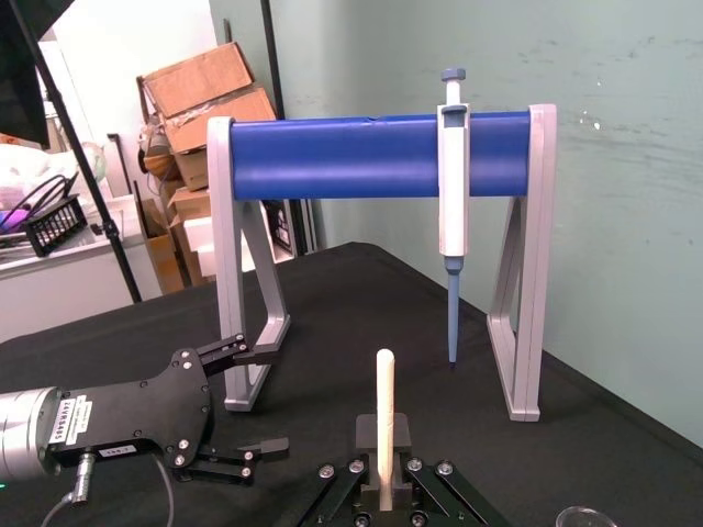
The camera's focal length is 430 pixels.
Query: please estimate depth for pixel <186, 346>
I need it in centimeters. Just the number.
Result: 55
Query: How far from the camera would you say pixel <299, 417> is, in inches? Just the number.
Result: 17
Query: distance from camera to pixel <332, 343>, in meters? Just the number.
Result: 0.54
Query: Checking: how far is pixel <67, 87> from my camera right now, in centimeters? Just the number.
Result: 202
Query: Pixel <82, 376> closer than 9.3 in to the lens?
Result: no
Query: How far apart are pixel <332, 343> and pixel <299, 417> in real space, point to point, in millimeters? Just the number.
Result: 124
